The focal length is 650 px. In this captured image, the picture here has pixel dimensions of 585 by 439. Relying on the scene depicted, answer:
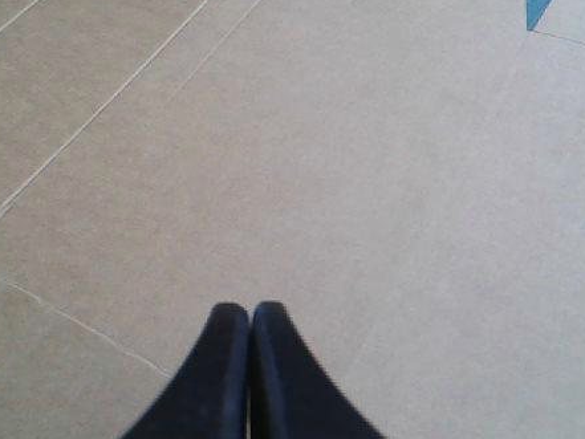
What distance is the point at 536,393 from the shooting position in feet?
0.90

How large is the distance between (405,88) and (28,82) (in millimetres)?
216

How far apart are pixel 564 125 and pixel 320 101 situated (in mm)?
127

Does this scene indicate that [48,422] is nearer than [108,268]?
Yes

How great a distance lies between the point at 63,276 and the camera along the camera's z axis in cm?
29.7

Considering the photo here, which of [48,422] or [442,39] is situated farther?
[442,39]

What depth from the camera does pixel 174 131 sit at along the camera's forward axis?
348 millimetres

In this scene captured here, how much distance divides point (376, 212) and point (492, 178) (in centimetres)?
6.2

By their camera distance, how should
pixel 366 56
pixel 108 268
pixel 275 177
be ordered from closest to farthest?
pixel 108 268
pixel 275 177
pixel 366 56

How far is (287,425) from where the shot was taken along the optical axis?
0.267ft

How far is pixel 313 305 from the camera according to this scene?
0.29 meters

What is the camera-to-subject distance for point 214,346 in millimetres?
100

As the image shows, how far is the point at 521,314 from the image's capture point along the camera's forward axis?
294 mm

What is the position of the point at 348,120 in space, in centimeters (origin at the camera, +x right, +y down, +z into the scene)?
(3.0, -5.4, 35.4)

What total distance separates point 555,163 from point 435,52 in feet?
0.31

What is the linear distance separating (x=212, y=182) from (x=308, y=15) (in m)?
0.14

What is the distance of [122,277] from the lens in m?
0.30

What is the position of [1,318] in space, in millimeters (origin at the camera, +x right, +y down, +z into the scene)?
(-128, 44, 284)

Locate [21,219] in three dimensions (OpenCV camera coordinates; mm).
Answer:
(-133, 0, 314)

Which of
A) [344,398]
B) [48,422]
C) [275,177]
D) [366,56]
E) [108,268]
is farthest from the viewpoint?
[366,56]

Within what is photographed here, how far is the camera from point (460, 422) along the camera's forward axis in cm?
26.8

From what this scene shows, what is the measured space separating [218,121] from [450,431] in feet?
0.62

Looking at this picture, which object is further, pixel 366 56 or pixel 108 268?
pixel 366 56
